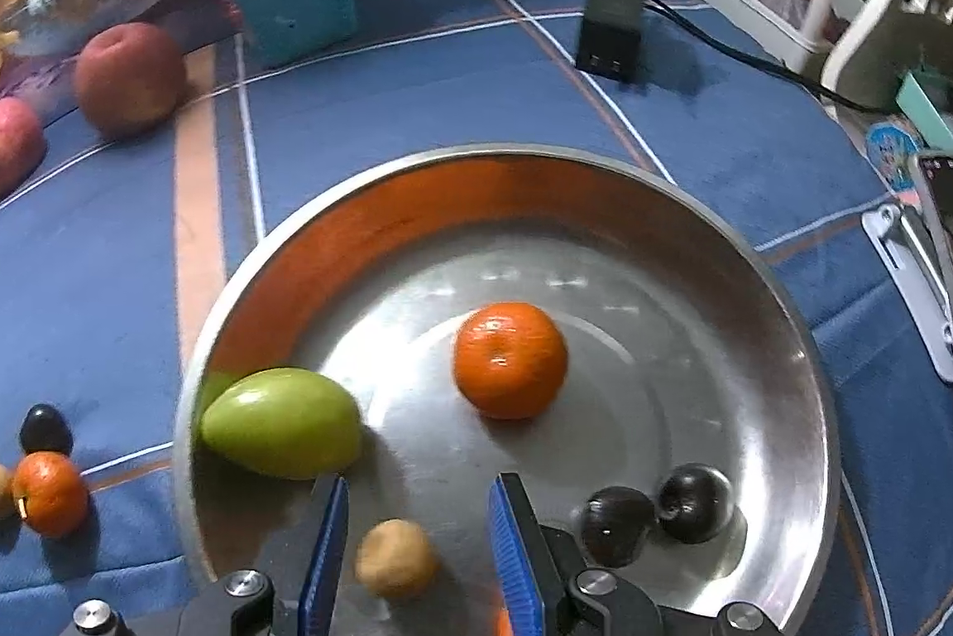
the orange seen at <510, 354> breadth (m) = 0.037
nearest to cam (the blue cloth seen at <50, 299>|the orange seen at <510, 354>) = orange
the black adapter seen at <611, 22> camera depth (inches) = 8.8
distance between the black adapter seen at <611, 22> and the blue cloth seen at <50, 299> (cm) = 34.9
